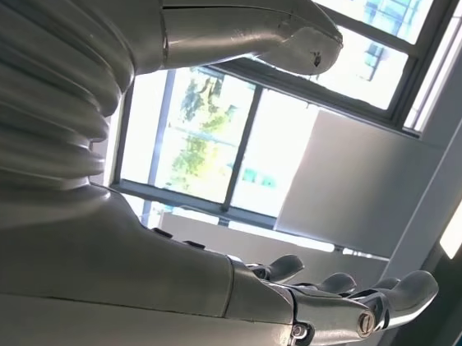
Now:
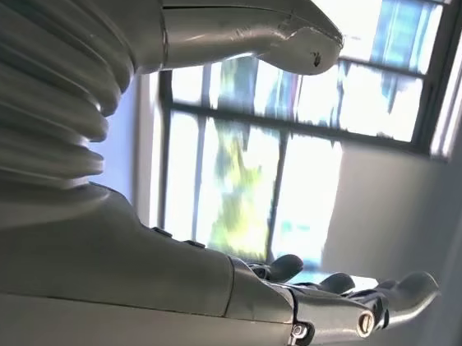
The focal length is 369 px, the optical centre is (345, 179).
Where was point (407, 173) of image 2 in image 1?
[377, 143]
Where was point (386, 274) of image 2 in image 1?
[344, 238]
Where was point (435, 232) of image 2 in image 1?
[395, 204]
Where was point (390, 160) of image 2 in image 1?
[363, 128]
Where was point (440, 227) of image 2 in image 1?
[400, 199]
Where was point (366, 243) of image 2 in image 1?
[327, 205]
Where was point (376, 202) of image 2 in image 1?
[343, 167]
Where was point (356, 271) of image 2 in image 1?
[313, 230]
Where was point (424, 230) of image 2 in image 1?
[385, 200]
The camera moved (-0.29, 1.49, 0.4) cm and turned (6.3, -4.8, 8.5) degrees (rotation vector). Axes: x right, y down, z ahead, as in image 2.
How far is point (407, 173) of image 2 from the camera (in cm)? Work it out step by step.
Same point in image 1: (377, 143)
Lens distortion: small
Corrected for the turn = (377, 143) rotated by (-6.3, 4.8, -8.5) degrees = (405, 177)
Parallax in y = 177 - 173 = 4 px, too small to triangulate
Estimated depth: about 153.6 cm
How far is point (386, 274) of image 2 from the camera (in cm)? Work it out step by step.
Same point in image 1: (344, 238)
Lens distortion: small
Corrected for the turn = (344, 238) rotated by (-6.3, 4.8, -8.5) degrees = (387, 278)
Parallax in y = 278 - 274 = 4 px, too small to triangulate
Estimated depth: about 169.3 cm
